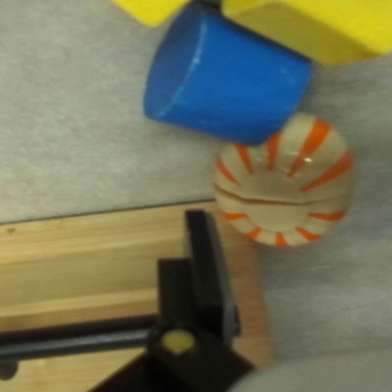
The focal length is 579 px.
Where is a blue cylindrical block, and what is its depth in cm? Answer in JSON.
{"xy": [228, 75], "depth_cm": 17.7}
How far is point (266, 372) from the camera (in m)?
0.081
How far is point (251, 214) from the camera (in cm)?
22.2
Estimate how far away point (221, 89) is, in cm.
17.9
